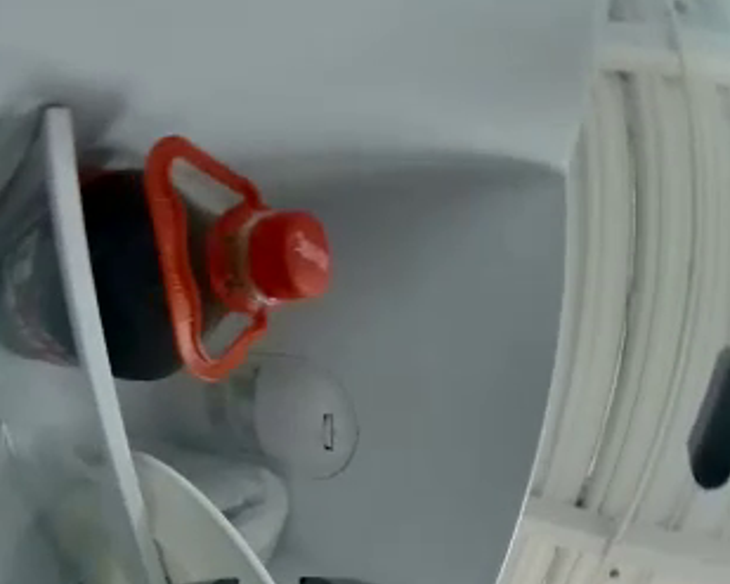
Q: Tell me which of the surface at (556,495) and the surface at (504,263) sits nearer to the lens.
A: surface at (504,263)
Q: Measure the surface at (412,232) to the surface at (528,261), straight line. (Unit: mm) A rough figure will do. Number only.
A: 80
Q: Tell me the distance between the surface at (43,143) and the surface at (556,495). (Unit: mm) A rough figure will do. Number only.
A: 2022
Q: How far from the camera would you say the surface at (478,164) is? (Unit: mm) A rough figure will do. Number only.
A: 234
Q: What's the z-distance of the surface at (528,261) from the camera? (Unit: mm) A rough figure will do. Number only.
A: 242
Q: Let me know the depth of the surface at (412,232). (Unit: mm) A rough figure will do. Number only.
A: 267
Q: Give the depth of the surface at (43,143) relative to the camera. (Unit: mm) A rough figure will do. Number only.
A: 87
